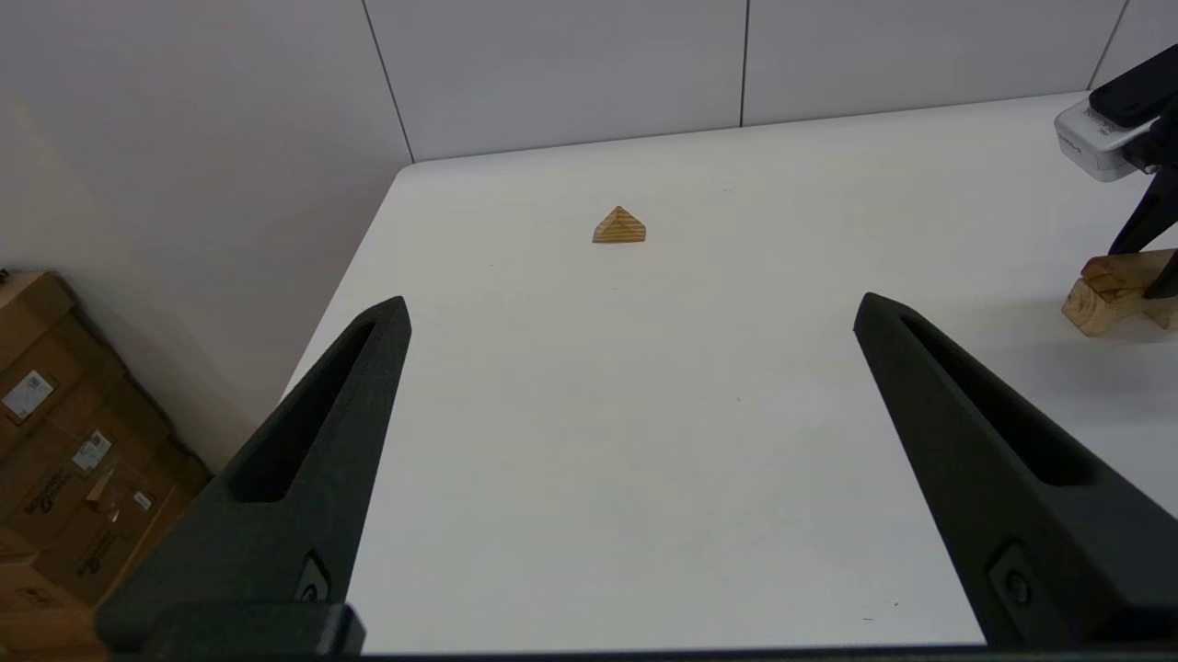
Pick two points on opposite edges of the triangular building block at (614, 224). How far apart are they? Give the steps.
Actual size: about 4.1 cm
Edges: (598, 224), (643, 224)
Size in the image = 643 - 598 = 45 px
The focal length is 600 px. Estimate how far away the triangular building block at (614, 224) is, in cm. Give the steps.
Depth = focal length * actual size / size in the image = 600 * 4.1 / 45 = 54.7 cm
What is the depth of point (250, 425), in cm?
110.0
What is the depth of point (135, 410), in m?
1.06
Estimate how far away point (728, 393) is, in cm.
39.2
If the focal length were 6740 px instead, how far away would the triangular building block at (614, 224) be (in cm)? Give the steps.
Depth = focal length * actual size / size in the image = 6740 * 4.1 / 45 = 614.1 cm
